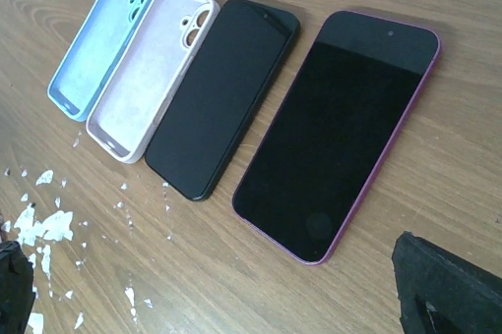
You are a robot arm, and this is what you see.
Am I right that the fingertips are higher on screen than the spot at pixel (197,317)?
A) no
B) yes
B)
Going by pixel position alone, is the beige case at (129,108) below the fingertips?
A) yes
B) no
B)
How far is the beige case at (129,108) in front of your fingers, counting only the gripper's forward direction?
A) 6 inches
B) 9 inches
B)
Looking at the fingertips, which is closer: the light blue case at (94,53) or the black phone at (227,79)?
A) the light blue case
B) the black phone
B)
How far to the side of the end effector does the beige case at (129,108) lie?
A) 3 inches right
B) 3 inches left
B)
